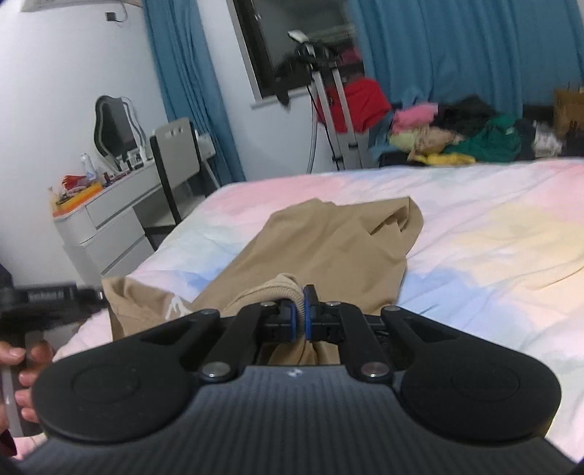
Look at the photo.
Camera-to-spot at pixel column 115, row 157 range? I need it in m.
Answer:
1.47
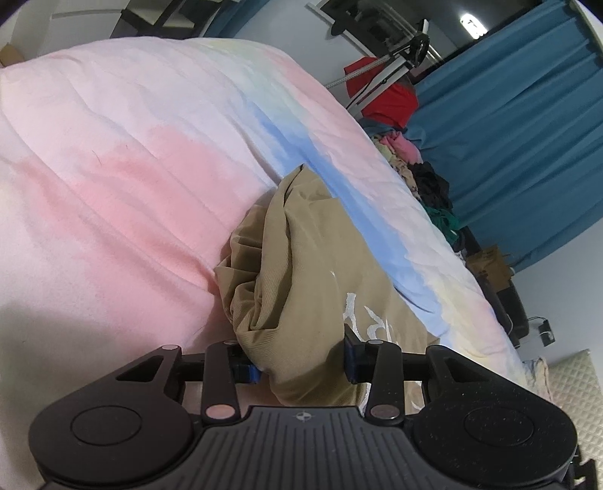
Camera-to-spot at pixel column 161, row 310 range? I need it in m.
Answer:
0.14
